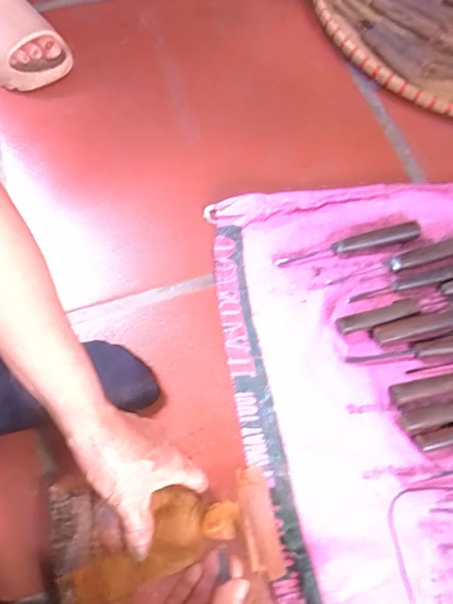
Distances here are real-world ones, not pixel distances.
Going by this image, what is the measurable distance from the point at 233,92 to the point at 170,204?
0.179 metres

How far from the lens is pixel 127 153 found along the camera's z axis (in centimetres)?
66.4

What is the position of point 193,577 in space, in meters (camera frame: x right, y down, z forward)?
(-0.028, 0.233, 0.406)

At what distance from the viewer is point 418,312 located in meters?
0.532

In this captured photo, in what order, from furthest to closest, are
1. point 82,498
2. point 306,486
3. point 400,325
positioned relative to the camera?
point 400,325 → point 306,486 → point 82,498

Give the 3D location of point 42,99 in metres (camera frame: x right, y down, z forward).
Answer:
(-0.250, -0.277, 0.656)

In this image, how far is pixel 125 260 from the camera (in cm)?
71.6

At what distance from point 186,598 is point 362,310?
1.076 ft

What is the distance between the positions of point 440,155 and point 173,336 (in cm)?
43.2

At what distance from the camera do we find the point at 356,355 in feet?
1.695

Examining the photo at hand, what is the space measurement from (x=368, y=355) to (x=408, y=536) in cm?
17.5

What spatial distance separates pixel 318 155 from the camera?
2.128 ft

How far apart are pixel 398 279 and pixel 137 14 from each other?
1.753 feet

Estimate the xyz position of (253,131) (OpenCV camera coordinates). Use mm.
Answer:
(37, -235, 661)

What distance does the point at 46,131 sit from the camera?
0.672m

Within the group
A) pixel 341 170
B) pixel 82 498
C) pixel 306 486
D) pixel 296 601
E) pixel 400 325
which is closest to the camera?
pixel 82 498

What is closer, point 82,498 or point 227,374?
point 82,498

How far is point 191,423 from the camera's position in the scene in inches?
19.15

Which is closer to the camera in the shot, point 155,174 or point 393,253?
point 393,253

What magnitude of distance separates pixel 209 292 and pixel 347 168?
256mm

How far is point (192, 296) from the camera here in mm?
545

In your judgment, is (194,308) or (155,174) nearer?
(194,308)

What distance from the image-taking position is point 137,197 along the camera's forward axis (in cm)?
68.2
